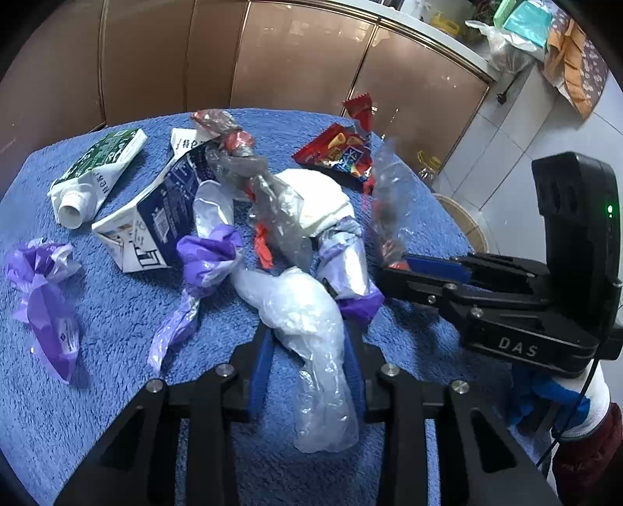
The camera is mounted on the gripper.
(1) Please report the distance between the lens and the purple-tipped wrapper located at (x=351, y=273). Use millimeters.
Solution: Around 129 mm.
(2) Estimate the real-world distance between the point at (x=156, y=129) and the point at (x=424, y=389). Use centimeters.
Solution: They're about 33.8 cm apart.
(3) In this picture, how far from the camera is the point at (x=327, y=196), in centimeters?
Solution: 15.5 cm.
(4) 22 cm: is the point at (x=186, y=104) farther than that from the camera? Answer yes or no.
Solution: Yes
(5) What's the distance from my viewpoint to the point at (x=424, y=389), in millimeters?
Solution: Around 70 mm.
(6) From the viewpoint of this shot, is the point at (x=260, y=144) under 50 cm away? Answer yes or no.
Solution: Yes
